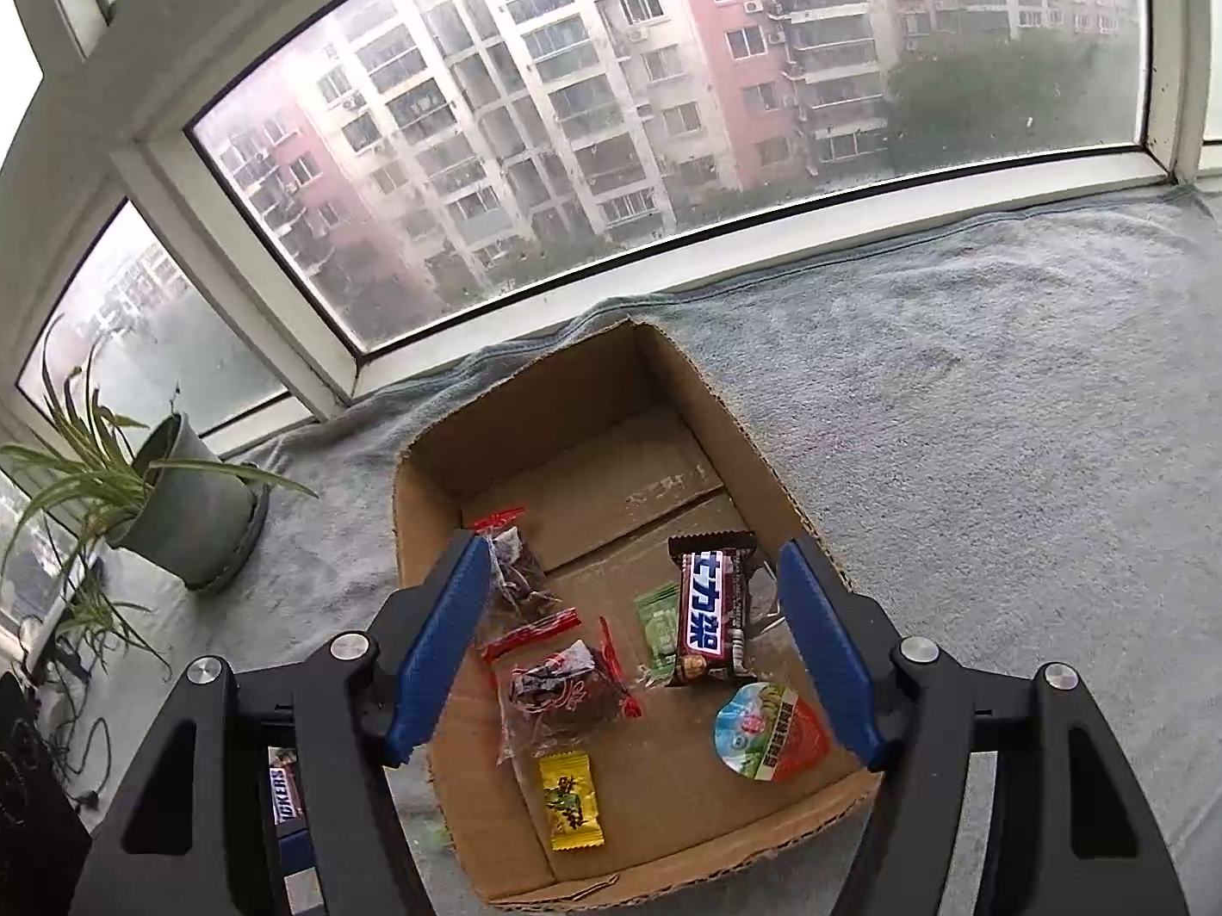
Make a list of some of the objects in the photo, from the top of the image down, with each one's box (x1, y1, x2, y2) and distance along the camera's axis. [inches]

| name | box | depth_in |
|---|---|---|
| cardboard box | [394, 321, 876, 911] | 12.4 |
| red clear snack package | [469, 508, 563, 657] | 9.7 |
| green candy packet | [634, 582, 679, 685] | 9.5 |
| red clear snack package | [483, 609, 642, 762] | 7.7 |
| yellow candy packet | [538, 752, 605, 851] | 7.0 |

